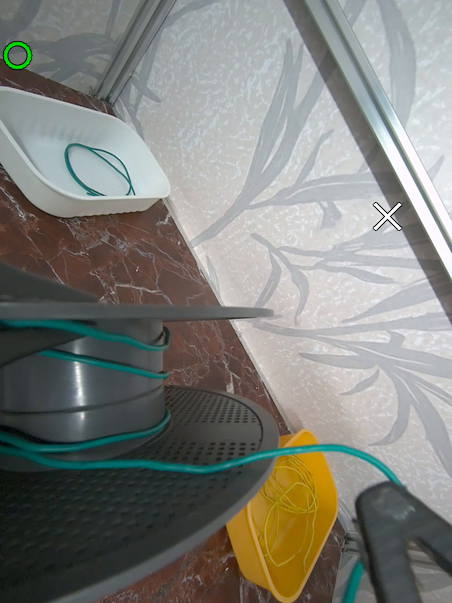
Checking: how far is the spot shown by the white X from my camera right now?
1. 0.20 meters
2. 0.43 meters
2
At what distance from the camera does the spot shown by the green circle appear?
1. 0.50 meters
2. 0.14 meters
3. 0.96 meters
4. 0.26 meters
1
